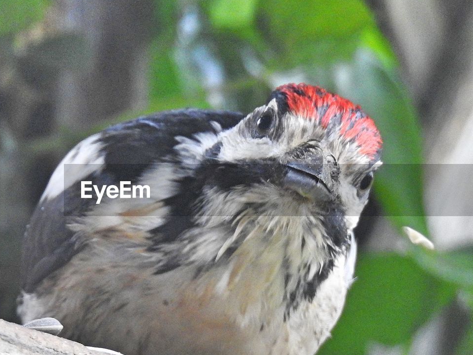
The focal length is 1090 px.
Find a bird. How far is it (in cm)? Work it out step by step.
Pixel: (207, 237)
Edges: (18, 303), (380, 164)
Apparent span = √((380 - 18)² + (303 - 164)²) = 388 px
True span ≈ 9.5 cm
Distance from the camera = focal length × true span / apparent span = 1090 × 9.5 / 388 = 26.7 cm
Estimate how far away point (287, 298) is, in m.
0.27
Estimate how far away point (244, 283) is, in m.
0.26
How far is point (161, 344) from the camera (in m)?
0.27
